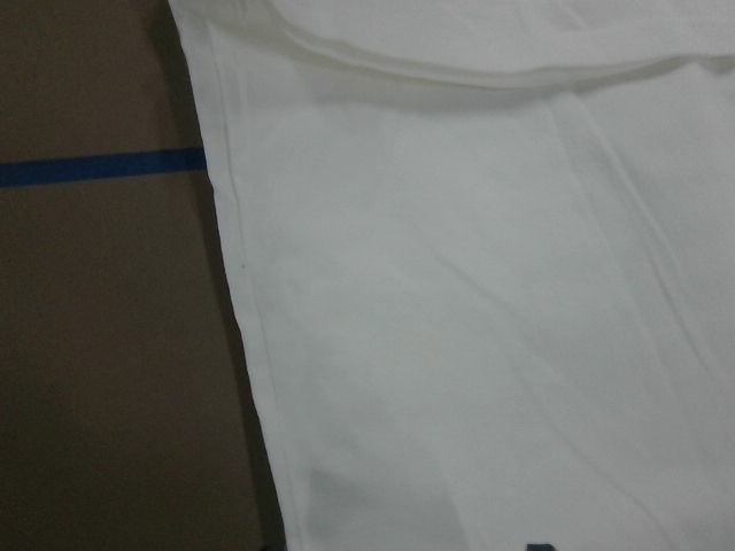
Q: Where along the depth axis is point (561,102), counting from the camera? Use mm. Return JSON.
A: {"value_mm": 252}
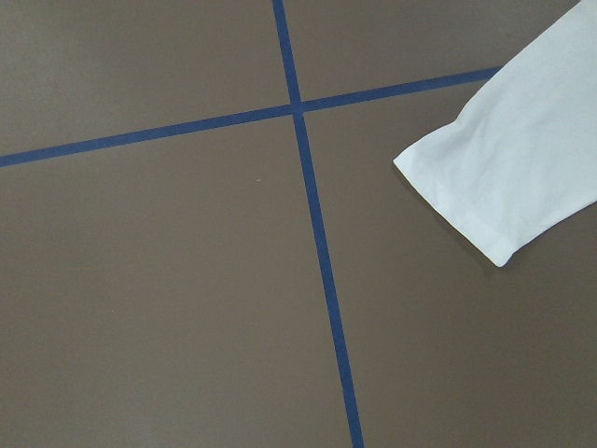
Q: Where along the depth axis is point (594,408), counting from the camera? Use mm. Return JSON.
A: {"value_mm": 371}
